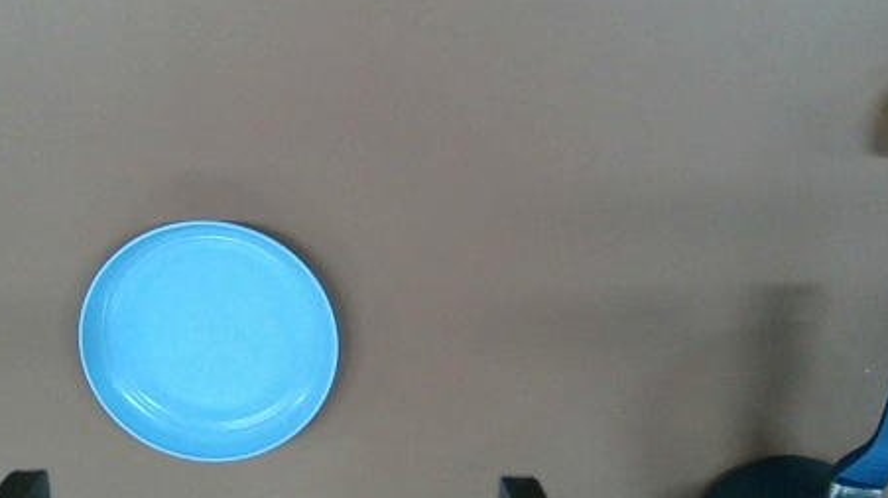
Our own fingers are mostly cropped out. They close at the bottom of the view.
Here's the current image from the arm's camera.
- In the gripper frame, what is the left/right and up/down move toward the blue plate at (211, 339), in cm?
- You'd move 8.0 cm left and 8.7 cm down.
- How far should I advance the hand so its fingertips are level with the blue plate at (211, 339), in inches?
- Roughly 17.0 in.
